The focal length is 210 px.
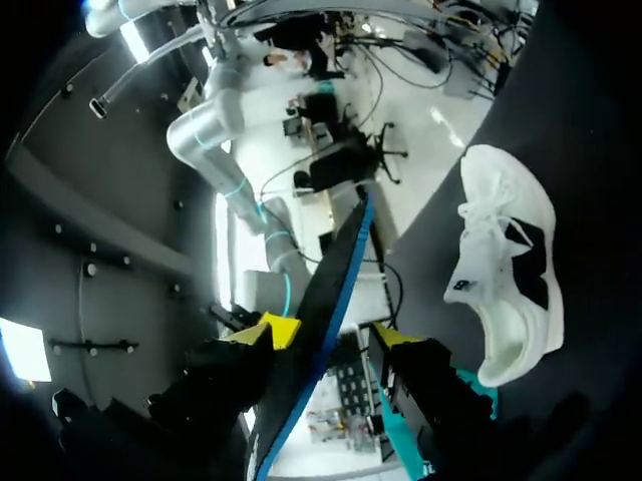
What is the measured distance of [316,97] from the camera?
3805 millimetres

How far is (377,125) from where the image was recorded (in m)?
2.212

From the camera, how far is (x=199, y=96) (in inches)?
105.07

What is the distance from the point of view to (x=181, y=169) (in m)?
3.274

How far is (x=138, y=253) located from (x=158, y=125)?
7.881 ft

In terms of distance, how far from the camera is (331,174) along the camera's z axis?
1877 mm

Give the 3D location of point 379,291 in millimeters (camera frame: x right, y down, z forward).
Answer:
(887, 691, 3114)

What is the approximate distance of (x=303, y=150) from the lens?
3889 mm

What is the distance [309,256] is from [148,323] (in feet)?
8.406

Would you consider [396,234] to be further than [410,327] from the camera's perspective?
Yes

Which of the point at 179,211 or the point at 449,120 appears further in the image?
the point at 179,211

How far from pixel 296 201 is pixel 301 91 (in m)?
2.763

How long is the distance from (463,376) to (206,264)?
11.520ft

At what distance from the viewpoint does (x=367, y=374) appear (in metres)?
2.307

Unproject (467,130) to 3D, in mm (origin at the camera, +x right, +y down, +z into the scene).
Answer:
(893, -704, 922)

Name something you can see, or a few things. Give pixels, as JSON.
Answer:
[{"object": "insole", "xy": [336, 272]}, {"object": "shoe", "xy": [507, 272]}]

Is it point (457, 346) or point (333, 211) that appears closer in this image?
point (457, 346)

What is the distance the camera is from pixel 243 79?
469mm
